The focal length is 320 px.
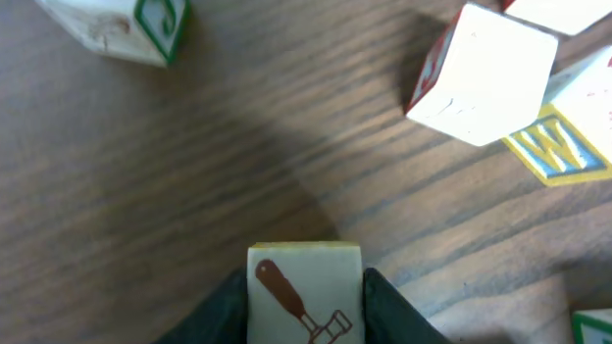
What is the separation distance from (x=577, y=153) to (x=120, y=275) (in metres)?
0.156

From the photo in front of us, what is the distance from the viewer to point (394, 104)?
12.4 centimetres

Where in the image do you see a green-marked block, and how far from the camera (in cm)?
[117,26], 10.0 cm

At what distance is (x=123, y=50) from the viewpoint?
0.383ft

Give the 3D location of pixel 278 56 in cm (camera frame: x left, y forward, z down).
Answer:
(1.1, 12.6, -4.6)

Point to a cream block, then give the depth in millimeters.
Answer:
[305, 295], 81 millimeters

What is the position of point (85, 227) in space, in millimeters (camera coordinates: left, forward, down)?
(78, 111, 20)

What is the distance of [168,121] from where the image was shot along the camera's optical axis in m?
0.119

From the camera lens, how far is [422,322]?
2.44 inches

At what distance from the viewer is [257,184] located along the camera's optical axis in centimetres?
11.6

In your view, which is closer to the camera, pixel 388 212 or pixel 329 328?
pixel 329 328

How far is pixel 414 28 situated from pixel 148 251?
0.133 m

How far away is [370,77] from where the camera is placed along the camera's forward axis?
0.126 metres

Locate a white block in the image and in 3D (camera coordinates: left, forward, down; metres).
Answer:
(480, 65), at (-0.053, 0.096, -0.032)

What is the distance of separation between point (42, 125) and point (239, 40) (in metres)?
0.080

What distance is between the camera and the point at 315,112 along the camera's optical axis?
122mm

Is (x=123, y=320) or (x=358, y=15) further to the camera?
(x=358, y=15)

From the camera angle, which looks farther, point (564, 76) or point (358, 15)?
point (358, 15)

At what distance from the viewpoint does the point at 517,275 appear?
0.114 metres

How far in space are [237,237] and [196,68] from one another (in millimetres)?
67
